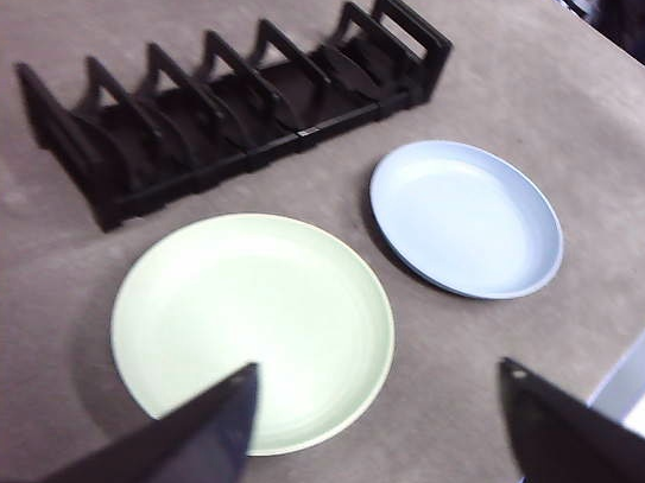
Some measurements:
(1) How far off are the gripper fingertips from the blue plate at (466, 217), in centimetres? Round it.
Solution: 43 cm
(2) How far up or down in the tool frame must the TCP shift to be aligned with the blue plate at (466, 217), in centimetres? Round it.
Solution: Down: 7 cm
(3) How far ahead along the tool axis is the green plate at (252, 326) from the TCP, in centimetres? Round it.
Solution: 26 cm
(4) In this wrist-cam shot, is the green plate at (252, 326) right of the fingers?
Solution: No
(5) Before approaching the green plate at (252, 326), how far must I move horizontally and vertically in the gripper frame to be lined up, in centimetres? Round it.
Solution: Left: 10 cm; down: 12 cm
